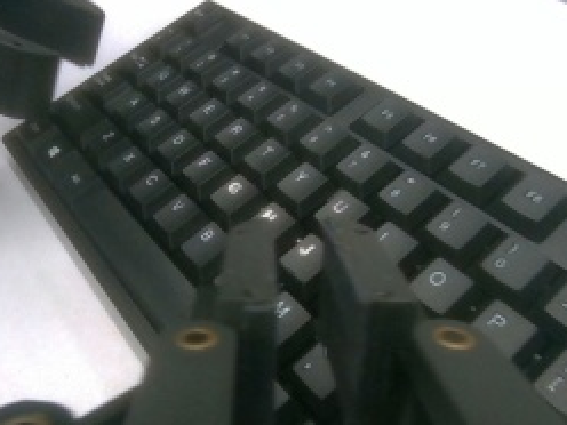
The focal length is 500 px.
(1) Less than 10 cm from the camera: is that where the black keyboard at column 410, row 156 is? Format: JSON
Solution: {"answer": false}
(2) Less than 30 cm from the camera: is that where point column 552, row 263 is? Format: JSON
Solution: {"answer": true}
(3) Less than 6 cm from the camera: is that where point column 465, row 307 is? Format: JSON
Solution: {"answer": false}
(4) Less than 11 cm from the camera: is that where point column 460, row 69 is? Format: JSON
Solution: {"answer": false}
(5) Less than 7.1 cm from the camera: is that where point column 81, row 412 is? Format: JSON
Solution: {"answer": false}
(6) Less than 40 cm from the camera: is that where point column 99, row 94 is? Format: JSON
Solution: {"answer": true}
